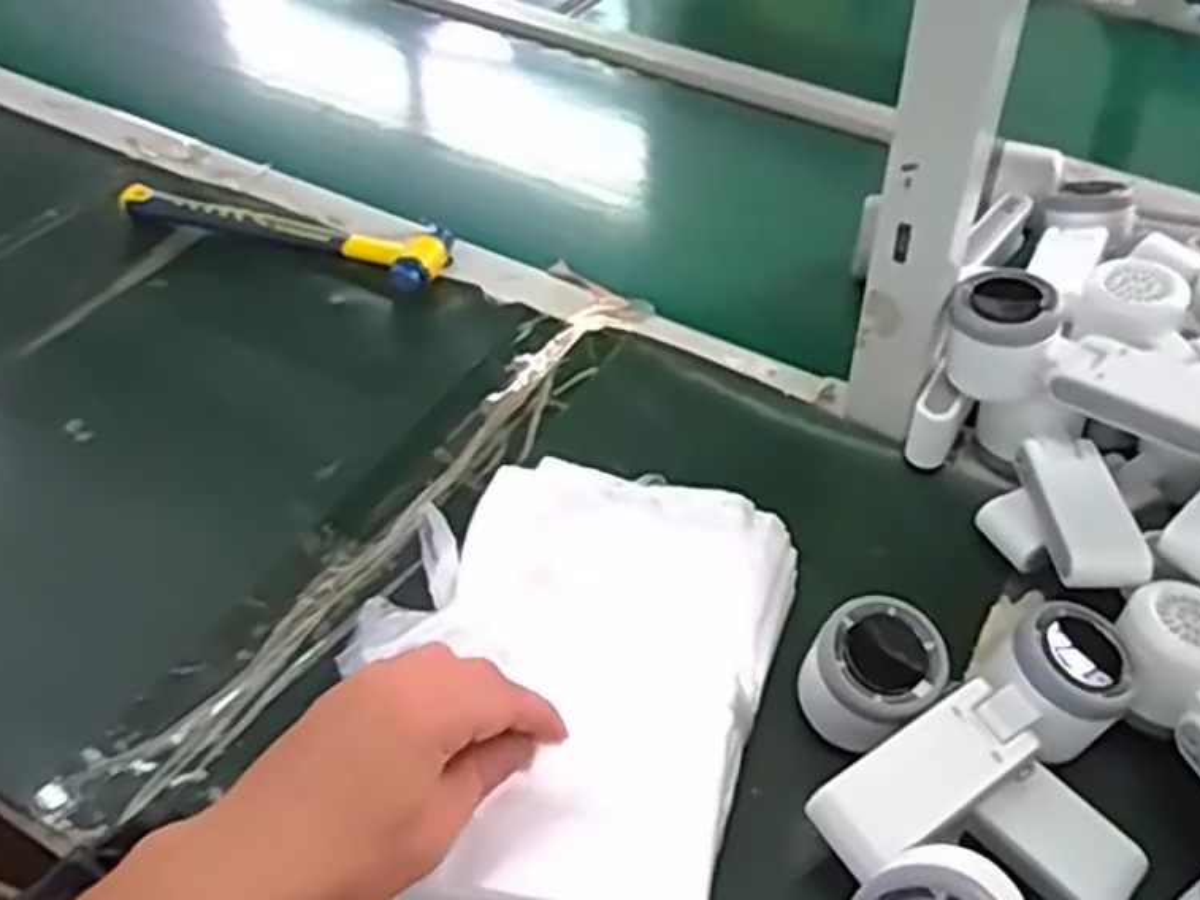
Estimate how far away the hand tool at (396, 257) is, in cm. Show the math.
Edges: (121, 207), (452, 259)
True span across the view ≈ 23.6 cm
Span in pixels = √((452 − 121)² + (259 − 207)²) = 335 px
Focal length ≈ 1080 px
Distance = focal length × true span ÷ span in pixels = 1080 × 23.6 ÷ 335 = 76.1 cm
